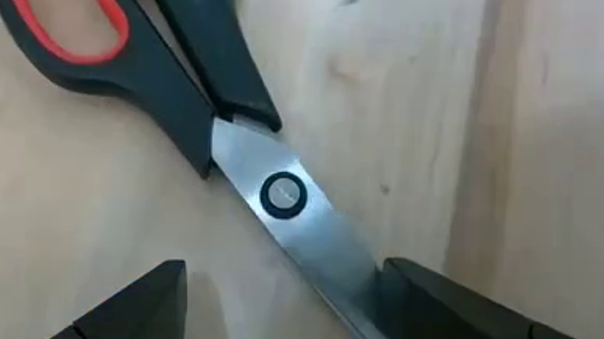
Prompt: How far does the scissors sit to either side of the jaws?
Response: 0.018 metres to the left

Prompt: How far must I push the gripper forward so the fingertips line up with the scissors?
Response: 0.025 metres

Prompt: I want to point straight at the scissors. In my camera view, up or down?
Response: up

